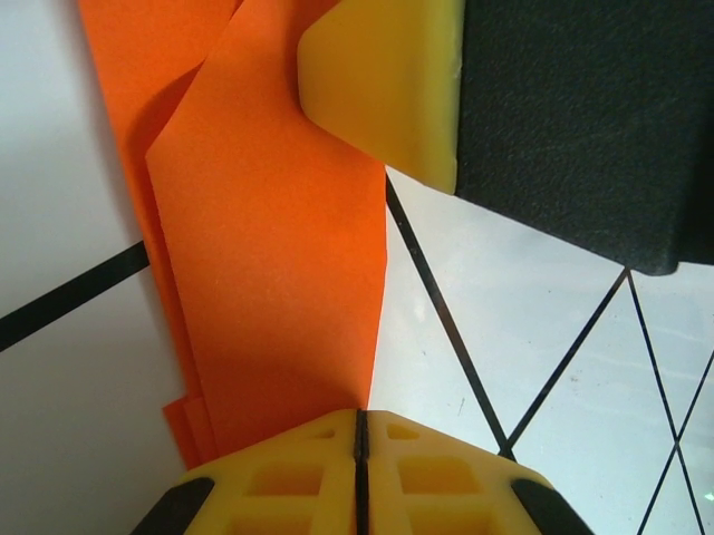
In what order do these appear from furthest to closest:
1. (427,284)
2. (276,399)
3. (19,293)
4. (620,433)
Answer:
(620,433) → (427,284) → (276,399) → (19,293)

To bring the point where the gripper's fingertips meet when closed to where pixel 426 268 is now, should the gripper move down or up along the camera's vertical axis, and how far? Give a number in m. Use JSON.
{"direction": "up", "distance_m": 0.035}

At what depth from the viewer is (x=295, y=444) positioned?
2.91 inches

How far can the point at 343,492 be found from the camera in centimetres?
6.1

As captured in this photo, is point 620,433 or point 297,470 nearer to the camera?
point 297,470

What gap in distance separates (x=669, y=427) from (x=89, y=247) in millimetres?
249

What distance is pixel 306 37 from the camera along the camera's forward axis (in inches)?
3.12

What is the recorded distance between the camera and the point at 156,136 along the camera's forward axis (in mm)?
73

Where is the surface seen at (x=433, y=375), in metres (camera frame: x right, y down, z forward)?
(0.020, 0.027, 0.113)

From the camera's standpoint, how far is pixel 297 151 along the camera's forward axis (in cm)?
8.8

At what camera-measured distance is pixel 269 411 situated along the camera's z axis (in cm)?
8.5

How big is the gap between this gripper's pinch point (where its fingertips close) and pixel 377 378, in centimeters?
1.3

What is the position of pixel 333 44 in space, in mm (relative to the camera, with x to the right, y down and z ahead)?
(-4, -38, 74)

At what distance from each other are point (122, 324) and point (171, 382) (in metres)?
0.013

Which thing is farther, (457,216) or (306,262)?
(457,216)

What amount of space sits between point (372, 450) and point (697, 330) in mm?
240

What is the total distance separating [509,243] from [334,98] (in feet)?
0.254

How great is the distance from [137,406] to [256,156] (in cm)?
4.8

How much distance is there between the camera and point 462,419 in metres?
0.119

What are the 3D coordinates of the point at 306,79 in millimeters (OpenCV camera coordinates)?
(-9, -36, 82)

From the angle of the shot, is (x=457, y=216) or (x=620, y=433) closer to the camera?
(x=457, y=216)

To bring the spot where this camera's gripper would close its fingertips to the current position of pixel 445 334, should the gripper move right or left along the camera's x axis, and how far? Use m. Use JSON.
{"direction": "right", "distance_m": 0.022}

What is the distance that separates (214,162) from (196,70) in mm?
16

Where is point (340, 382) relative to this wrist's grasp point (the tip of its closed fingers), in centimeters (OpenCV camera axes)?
(-0.4, -1.0, 0.1)

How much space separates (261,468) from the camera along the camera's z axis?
0.069 m

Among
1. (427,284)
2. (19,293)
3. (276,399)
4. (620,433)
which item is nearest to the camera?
(19,293)

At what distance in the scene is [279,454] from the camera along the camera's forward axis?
71 millimetres
